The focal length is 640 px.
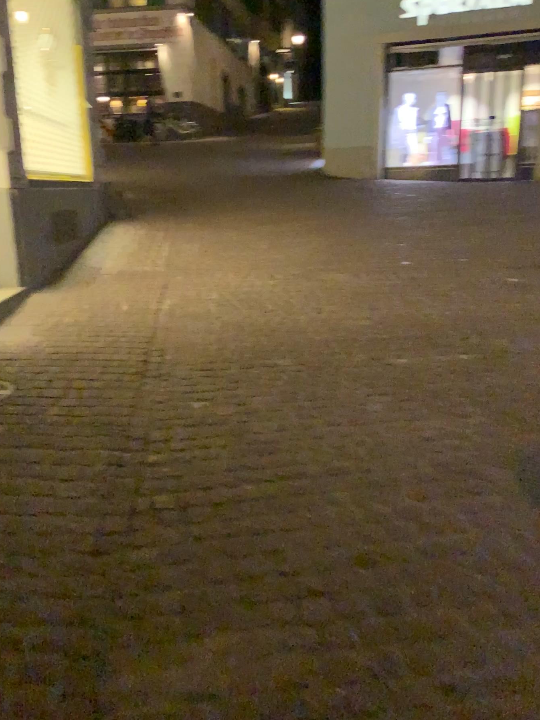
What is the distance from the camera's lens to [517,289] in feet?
16.4

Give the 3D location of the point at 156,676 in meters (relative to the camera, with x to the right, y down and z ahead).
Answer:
(-0.29, 0.81, 1.64)

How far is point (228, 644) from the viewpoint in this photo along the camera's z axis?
1.73 m

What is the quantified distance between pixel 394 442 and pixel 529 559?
33.2 inches

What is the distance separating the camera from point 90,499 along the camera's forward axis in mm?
2387

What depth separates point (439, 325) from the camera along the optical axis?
167 inches

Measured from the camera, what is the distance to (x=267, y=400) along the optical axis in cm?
321

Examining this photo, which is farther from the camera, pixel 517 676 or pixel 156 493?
pixel 156 493

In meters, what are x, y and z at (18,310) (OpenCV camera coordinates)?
(-1.81, -0.36, 4.57)

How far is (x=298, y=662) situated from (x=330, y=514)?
0.67 metres

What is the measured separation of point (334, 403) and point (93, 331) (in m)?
1.83

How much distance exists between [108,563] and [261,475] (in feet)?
2.37

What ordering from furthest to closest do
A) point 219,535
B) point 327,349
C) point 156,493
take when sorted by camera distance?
point 327,349
point 156,493
point 219,535

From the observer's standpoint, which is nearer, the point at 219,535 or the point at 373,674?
the point at 373,674

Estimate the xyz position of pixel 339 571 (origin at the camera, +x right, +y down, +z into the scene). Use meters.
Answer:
(0.22, 0.67, 2.00)

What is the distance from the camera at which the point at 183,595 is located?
1915 mm

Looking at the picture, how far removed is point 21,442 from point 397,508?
5.28 feet

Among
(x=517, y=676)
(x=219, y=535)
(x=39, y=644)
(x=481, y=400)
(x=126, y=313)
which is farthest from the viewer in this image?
(x=126, y=313)

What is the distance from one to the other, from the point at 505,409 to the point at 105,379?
2.06 metres

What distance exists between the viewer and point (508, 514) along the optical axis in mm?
2263

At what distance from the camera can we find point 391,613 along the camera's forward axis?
1831mm

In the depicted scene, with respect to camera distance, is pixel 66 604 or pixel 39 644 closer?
pixel 39 644

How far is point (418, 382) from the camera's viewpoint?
133 inches
